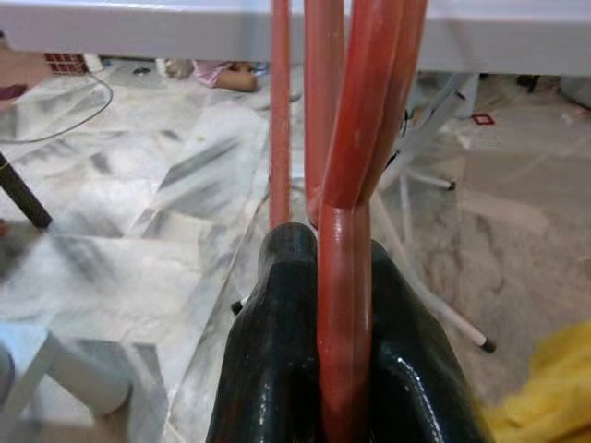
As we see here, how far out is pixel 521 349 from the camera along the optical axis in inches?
33.15

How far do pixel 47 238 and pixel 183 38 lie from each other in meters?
1.032

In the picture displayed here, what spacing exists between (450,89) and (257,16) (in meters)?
0.367

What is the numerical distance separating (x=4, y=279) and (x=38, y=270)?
8.5 centimetres

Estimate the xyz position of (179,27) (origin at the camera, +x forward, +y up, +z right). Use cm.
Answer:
(30.7, 16.0, -9.9)

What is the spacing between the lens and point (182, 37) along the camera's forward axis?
12.27 inches

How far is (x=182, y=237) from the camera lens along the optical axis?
1085 millimetres

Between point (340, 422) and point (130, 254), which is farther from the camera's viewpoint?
point (130, 254)

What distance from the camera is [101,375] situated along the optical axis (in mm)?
734

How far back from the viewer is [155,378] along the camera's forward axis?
0.820m

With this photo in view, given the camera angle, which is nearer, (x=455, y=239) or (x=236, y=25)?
(x=236, y=25)

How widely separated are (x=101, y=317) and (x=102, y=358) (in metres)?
0.110

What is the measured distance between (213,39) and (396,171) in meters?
0.440

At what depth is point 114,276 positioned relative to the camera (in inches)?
39.20

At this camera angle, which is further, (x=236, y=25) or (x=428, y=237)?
(x=428, y=237)

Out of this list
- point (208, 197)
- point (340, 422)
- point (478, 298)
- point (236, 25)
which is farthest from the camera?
point (208, 197)

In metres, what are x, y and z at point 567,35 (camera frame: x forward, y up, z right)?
(0.294, 0.146, 0.211)

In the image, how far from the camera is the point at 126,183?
4.116 ft

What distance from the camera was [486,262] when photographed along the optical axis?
1.000 metres

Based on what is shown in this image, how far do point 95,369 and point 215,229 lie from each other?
487 millimetres

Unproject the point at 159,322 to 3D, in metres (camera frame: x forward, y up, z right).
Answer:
(0.905, -0.246, -0.340)

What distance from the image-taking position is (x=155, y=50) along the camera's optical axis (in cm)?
32.1

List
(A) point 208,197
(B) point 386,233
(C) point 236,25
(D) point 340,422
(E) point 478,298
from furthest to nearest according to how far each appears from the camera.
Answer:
(A) point 208,197 > (E) point 478,298 > (B) point 386,233 > (C) point 236,25 > (D) point 340,422
